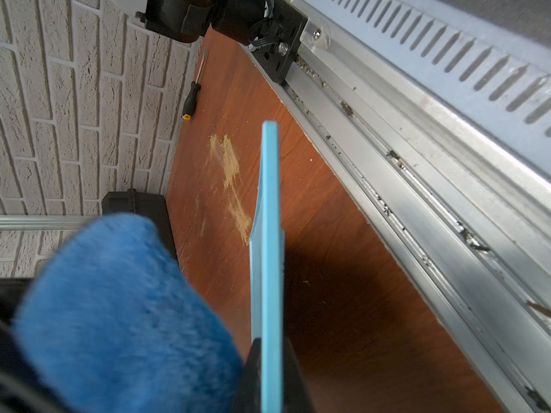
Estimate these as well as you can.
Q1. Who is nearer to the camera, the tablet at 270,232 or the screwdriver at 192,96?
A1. The tablet is in front.

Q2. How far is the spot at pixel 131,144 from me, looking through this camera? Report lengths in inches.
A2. About 25.4 in from the camera.

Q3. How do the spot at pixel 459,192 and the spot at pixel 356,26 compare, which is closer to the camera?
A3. The nearer one is the spot at pixel 459,192.

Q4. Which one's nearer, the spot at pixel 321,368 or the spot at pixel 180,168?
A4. The closer one is the spot at pixel 321,368.

